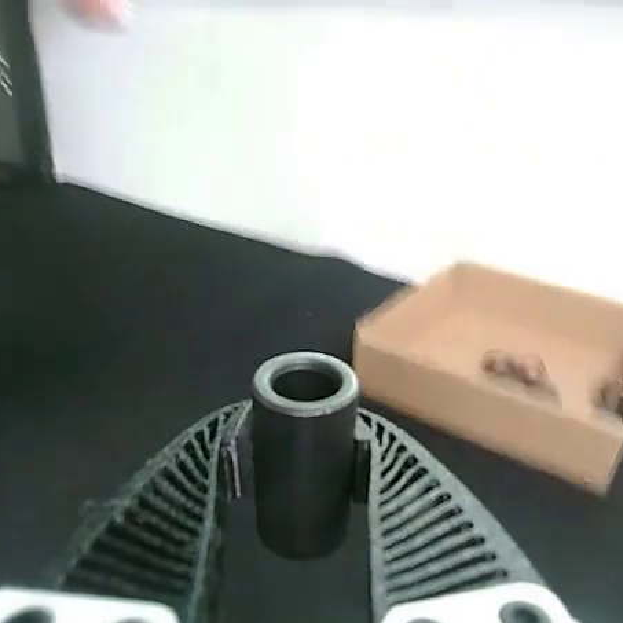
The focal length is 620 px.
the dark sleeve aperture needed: 1.9 cm
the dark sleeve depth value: 11.3 cm
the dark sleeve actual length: 4.1 cm
